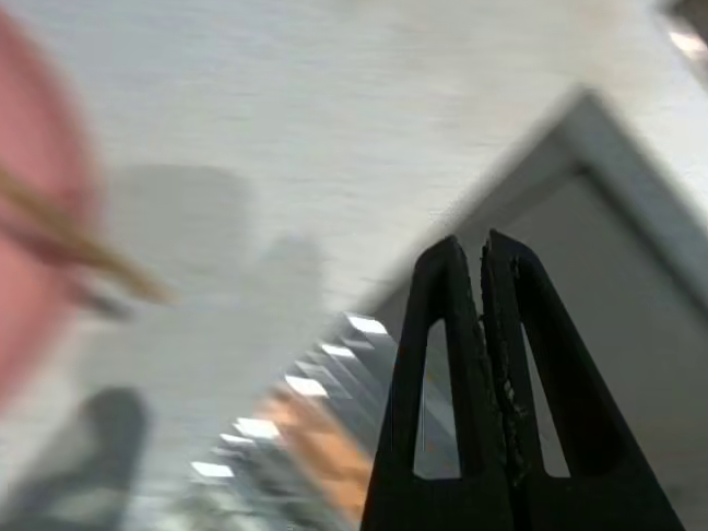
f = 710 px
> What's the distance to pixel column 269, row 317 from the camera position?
approx. 309 mm
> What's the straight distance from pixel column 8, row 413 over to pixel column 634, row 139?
approx. 378 mm
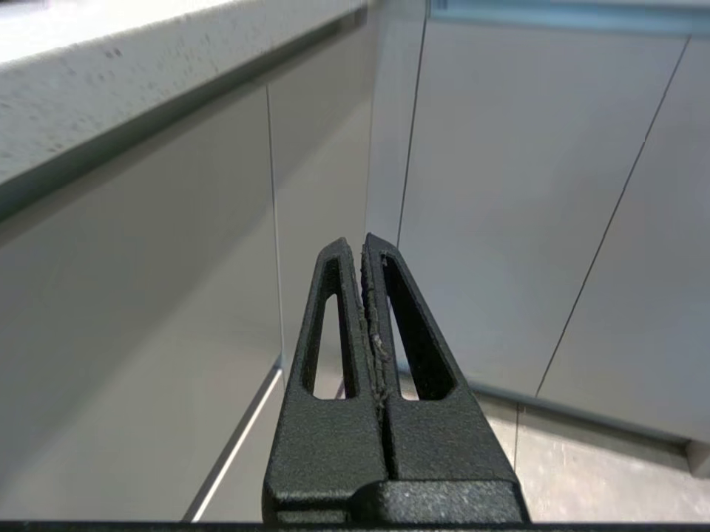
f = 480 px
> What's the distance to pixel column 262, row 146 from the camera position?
approx. 407 mm
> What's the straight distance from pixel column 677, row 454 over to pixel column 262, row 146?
approx. 1045 mm
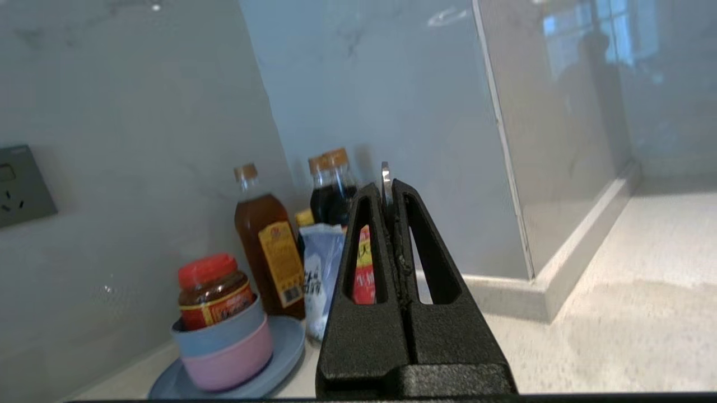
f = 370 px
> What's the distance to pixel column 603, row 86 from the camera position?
approx. 705 mm
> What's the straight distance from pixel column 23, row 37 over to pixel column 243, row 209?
approx. 345 mm
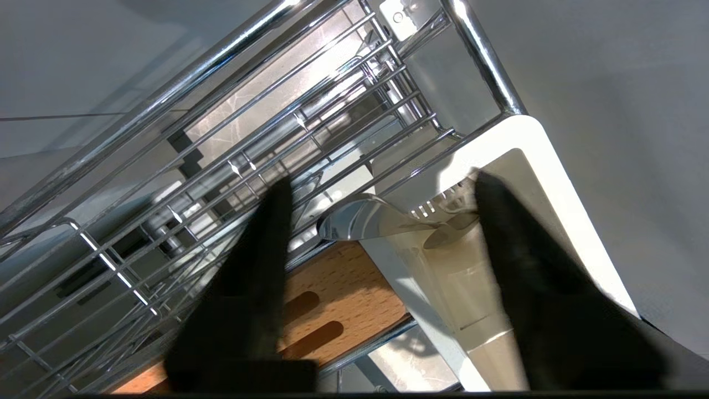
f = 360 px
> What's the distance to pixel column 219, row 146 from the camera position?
approx. 719 mm
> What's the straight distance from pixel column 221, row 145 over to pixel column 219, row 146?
approx. 6 mm
